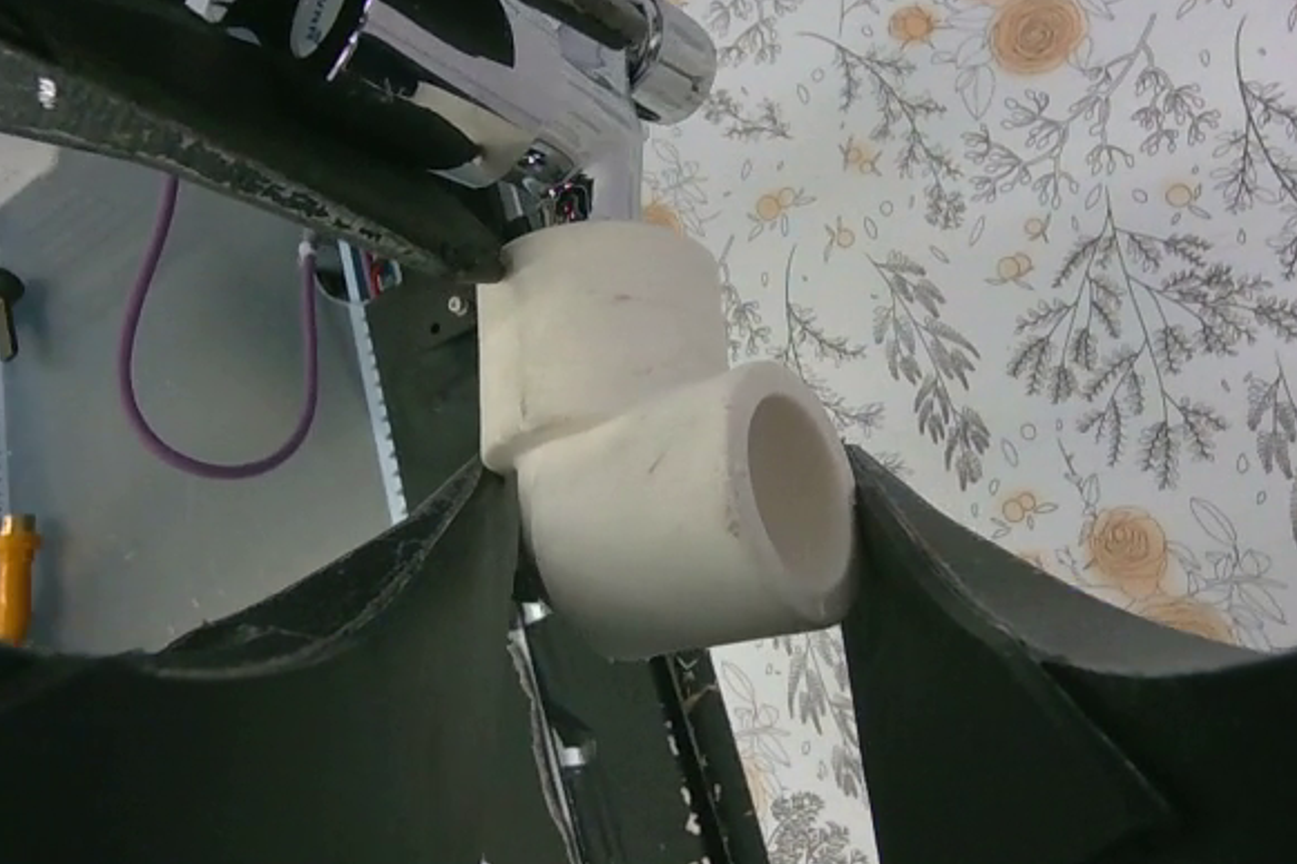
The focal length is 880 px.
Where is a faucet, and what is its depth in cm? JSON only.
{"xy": [481, 50], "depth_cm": 11.2}
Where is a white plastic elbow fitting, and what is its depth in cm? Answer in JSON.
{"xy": [661, 454], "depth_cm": 10.6}
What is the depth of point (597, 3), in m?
0.105
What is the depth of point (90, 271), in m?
0.641
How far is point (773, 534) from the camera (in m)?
0.104
